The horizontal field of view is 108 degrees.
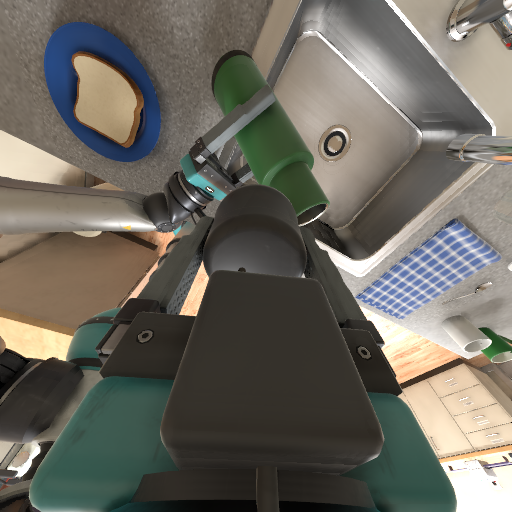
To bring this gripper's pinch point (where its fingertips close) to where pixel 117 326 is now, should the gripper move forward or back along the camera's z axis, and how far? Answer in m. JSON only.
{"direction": "back", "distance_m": 0.101}

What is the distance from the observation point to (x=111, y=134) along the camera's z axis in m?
0.36

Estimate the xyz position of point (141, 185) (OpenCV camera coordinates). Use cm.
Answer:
(-26.8, -16.5, 43.4)

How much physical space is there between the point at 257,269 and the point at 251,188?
67mm

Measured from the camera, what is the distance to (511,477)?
211.9 cm

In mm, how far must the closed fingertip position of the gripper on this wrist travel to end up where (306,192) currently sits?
84

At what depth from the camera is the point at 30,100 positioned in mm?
351

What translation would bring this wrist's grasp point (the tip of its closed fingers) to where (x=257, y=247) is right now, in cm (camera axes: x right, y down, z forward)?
(0.1, 1.8, -5.8)

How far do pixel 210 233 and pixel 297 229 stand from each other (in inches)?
2.13

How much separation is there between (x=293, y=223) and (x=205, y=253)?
58 millimetres

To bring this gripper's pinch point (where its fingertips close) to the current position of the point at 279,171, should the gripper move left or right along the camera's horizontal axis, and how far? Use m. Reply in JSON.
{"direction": "right", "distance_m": 0.028}

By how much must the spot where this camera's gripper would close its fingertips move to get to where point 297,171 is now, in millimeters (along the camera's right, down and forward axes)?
(48, -75, 47)

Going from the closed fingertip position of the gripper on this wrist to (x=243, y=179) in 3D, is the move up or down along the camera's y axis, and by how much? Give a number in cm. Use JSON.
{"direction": "up", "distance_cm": 10.9}

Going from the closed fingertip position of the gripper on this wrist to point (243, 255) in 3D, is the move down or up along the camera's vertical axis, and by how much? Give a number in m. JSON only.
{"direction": "down", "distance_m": 0.023}

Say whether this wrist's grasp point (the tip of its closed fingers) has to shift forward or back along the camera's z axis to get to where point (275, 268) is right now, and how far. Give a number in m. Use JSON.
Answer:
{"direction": "back", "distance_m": 0.049}

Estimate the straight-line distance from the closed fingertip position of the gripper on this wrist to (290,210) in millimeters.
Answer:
40

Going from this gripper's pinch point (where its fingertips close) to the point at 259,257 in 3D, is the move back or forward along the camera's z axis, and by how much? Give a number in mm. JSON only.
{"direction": "back", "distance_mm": 54}

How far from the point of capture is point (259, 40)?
0.994 feet

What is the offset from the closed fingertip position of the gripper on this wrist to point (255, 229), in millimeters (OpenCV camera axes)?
(0, 8, -64)

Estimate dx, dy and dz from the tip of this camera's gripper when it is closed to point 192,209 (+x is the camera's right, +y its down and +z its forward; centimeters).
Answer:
(-10.1, -5.2, 13.0)
